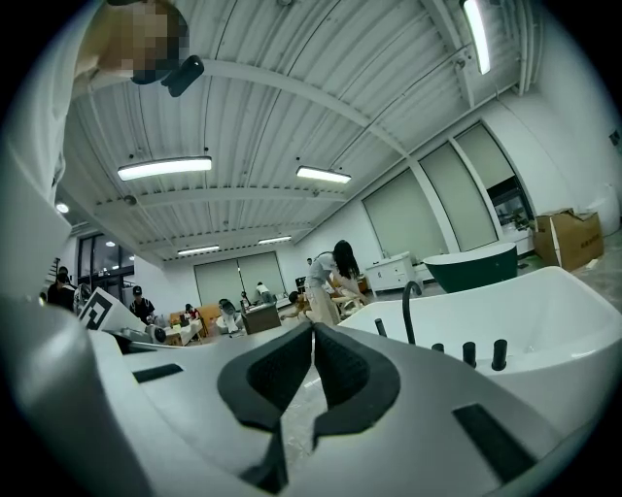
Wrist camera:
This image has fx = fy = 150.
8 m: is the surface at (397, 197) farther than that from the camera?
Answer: no
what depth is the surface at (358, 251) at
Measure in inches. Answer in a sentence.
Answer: The estimated depth of the surface at (358, 251) from the camera is 167.3 in.
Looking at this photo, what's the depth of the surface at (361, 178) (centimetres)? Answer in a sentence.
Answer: The surface at (361, 178) appears at a camera distance of 336.3 cm.
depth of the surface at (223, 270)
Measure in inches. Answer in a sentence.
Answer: In camera coordinates, the surface at (223, 270) has a depth of 186.4 in.
